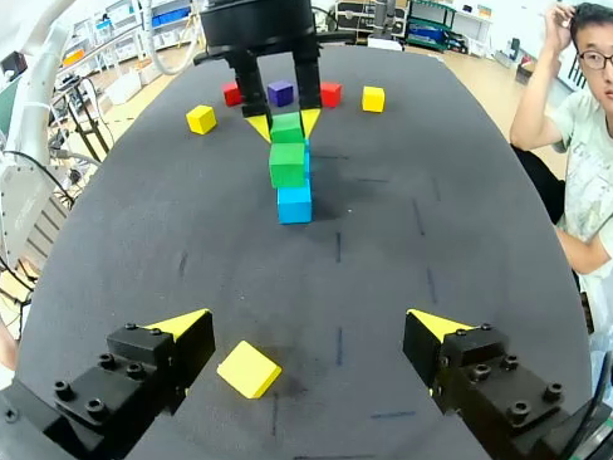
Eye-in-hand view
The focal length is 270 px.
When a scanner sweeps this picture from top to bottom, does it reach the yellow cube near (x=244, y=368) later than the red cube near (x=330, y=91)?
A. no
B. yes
B.
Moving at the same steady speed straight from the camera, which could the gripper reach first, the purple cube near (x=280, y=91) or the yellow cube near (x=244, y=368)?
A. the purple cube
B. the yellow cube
B.
